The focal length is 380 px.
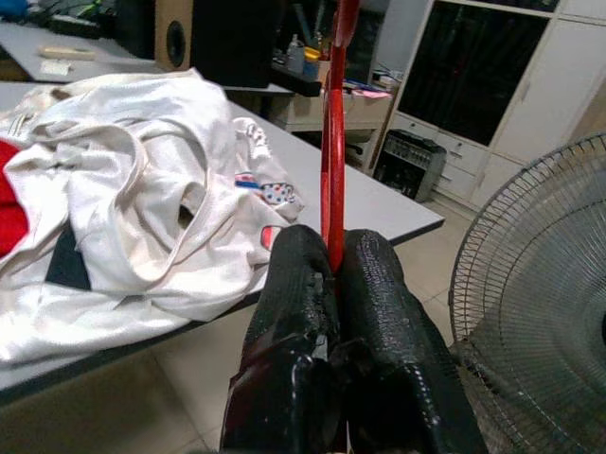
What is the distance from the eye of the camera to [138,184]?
327 millimetres

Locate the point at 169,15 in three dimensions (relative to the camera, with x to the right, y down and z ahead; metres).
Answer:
(-0.350, -0.553, 1.025)

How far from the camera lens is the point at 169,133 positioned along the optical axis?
37.1 cm

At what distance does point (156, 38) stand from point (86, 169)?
3.136 ft

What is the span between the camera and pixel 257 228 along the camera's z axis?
1.289ft

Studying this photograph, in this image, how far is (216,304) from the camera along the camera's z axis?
0.957 feet

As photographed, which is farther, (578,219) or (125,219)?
(578,219)

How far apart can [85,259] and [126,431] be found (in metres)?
0.802

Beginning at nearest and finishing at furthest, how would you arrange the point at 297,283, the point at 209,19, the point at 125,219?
the point at 297,283, the point at 125,219, the point at 209,19

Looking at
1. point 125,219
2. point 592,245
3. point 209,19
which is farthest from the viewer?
point 209,19

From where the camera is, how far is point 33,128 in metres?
0.349

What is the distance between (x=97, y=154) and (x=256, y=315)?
319mm

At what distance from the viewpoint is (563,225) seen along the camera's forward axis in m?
0.460

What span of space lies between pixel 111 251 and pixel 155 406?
0.834 metres

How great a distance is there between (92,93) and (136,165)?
0.120 m

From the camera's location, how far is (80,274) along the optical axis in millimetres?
276

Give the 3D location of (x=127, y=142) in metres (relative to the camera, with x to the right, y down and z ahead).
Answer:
(-0.156, -0.072, 0.345)

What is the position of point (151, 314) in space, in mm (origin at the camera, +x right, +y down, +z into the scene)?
(-107, 65, 274)

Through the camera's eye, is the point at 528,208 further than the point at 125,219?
Yes

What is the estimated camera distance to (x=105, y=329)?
0.256 meters

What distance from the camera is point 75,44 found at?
1172 millimetres

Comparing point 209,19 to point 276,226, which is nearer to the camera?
point 276,226
